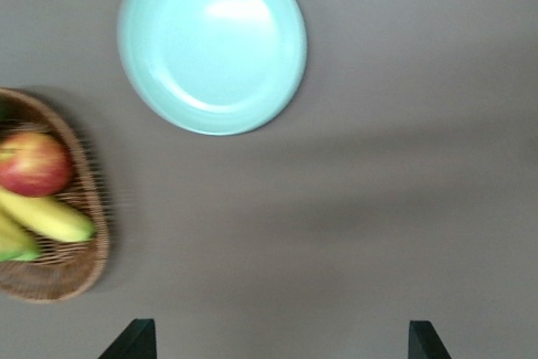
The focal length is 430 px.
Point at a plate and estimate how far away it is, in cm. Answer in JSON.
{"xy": [212, 38], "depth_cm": 47.5}
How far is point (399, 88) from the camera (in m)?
0.483
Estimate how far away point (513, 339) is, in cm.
55.7
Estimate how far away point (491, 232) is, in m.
0.521
